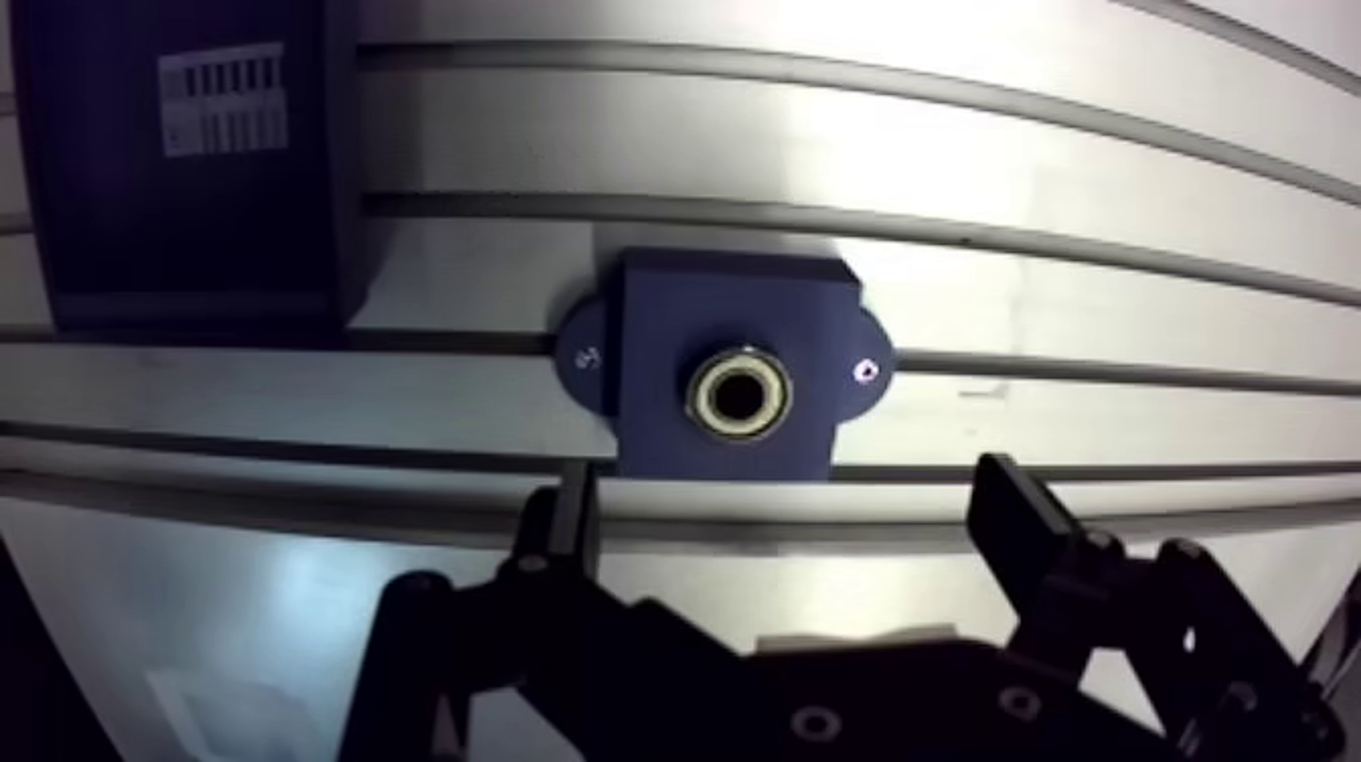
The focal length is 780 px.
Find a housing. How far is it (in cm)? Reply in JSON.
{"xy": [669, 416], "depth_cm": 25.5}
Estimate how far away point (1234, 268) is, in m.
0.26
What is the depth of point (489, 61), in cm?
22.8
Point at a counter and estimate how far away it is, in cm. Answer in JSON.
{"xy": [1052, 161], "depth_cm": 24.1}
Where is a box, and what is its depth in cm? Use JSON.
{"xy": [181, 201], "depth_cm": 23.1}
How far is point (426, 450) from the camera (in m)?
0.29
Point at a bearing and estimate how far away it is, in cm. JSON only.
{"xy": [740, 392], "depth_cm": 24.9}
